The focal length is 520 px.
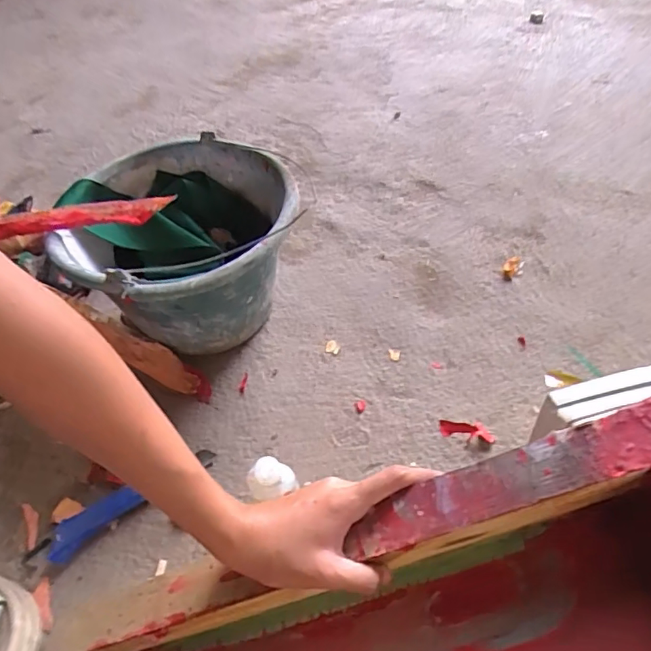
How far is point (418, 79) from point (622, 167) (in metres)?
0.428

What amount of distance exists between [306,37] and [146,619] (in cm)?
124.4

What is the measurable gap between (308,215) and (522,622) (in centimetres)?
56.1

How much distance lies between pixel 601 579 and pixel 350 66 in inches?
40.96

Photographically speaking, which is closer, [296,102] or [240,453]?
[240,453]

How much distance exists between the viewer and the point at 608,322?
0.574 m

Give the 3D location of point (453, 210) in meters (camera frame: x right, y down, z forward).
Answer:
(0.179, -0.159, 0.722)

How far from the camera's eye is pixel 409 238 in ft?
2.278

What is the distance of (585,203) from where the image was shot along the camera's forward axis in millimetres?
712

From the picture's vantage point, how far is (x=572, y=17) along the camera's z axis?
3.842 feet

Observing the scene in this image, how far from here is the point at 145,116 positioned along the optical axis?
98.6 cm

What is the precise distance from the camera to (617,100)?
2.986ft

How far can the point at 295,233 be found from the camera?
71.7 cm

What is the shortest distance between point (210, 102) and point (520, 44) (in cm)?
64.5

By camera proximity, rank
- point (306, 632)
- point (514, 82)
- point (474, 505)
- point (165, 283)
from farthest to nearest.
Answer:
1. point (514, 82)
2. point (165, 283)
3. point (306, 632)
4. point (474, 505)

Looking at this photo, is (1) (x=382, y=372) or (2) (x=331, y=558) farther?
(1) (x=382, y=372)

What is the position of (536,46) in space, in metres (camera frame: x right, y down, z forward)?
(0.430, -0.567, 1.056)

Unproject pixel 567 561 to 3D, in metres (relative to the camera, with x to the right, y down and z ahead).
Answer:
(0.145, 0.141, 0.310)

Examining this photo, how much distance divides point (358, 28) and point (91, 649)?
4.177 ft

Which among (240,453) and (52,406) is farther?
(240,453)

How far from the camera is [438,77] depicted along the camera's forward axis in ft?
3.316

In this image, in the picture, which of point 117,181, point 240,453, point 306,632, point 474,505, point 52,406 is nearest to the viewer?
point 52,406

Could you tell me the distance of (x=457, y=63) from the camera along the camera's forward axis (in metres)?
1.031
